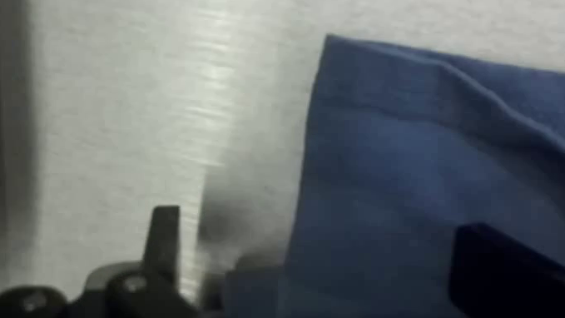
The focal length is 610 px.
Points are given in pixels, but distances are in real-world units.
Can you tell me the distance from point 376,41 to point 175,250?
0.078 metres

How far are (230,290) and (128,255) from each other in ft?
0.113

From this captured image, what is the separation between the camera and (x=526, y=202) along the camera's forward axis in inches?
6.43

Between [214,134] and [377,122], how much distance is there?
0.152 ft

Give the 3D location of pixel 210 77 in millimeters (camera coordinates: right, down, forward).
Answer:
(-21, -24, 176)

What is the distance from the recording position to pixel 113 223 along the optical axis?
18.6 cm

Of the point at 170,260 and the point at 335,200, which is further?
the point at 335,200

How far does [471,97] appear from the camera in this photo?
0.524ft

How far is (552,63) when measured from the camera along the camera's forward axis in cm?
16.1

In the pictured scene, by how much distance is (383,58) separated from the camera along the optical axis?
164 mm

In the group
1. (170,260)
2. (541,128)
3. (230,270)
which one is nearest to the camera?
(170,260)

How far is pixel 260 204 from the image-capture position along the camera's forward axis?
177 mm

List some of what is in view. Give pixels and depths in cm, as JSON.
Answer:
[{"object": "sleeve cloth", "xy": [389, 170], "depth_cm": 16.6}]

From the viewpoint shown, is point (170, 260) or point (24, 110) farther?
point (24, 110)

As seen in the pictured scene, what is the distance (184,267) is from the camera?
7.24 inches

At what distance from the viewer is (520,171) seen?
0.534 ft

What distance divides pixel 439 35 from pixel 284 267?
0.247 ft

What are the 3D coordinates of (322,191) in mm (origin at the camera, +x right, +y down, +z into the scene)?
(11, 9, 171)
